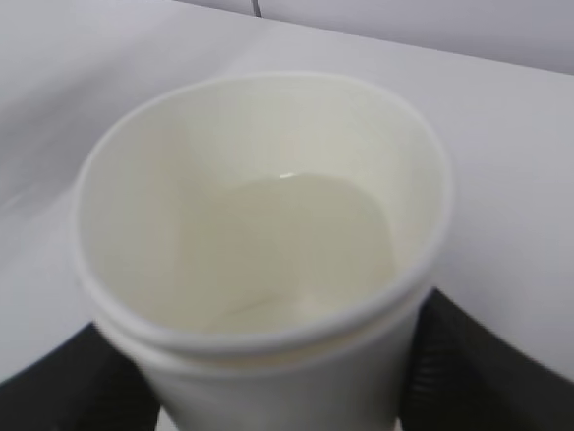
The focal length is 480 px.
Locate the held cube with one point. no held cube in view
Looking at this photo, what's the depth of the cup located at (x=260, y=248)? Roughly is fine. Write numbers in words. thirteen centimetres
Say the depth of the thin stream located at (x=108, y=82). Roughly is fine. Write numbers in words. not in frame
